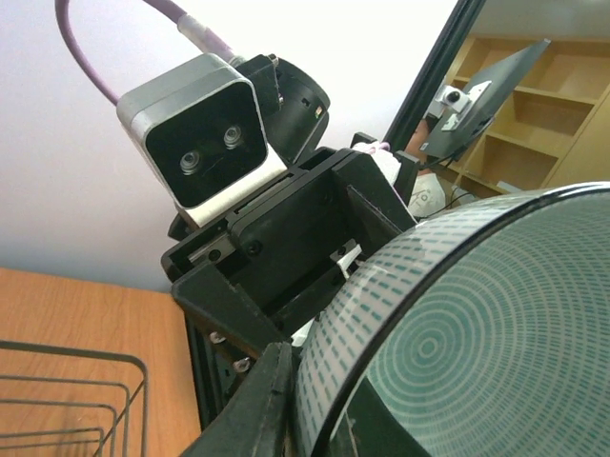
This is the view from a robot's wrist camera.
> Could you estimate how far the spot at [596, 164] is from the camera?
Approx. 2947 mm.
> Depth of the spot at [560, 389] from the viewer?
Approx. 118 mm.
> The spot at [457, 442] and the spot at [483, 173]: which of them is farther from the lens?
The spot at [483, 173].
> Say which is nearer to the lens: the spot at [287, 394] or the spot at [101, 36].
The spot at [287, 394].
